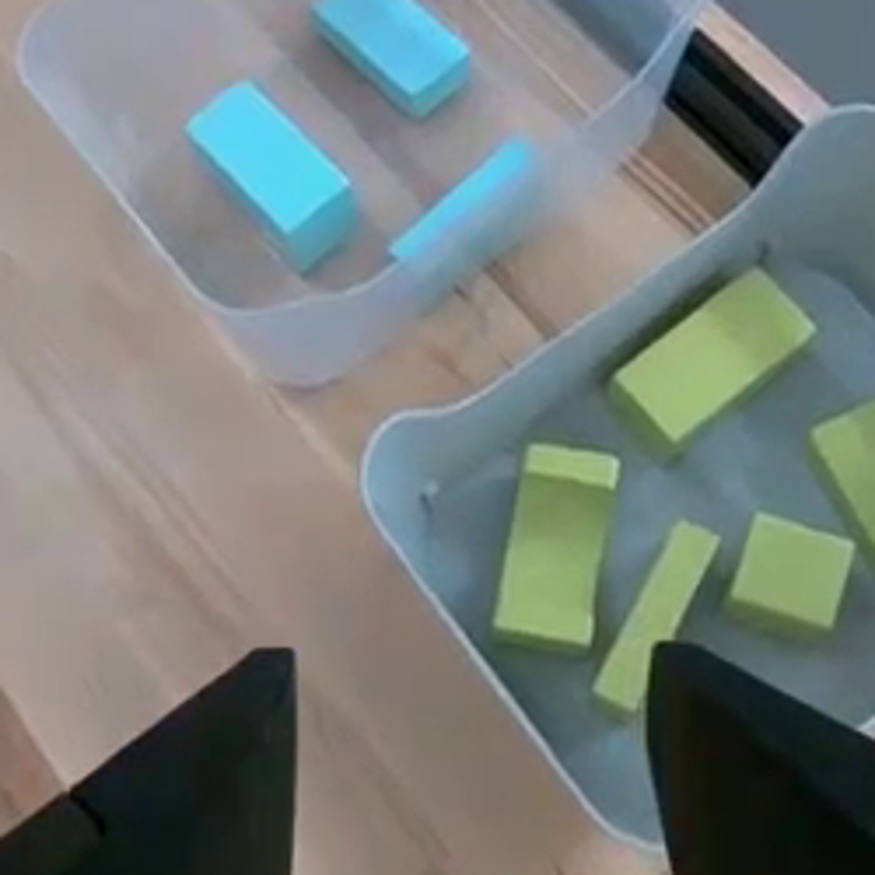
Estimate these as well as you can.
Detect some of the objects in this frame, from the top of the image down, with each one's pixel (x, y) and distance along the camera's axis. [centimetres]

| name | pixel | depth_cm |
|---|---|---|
| blue block | [509, 166] | 39.0 |
| blue block | [295, 194] | 39.0 |
| green block | [726, 348] | 36.3 |
| green block | [561, 519] | 35.9 |
| green block | [789, 575] | 34.0 |

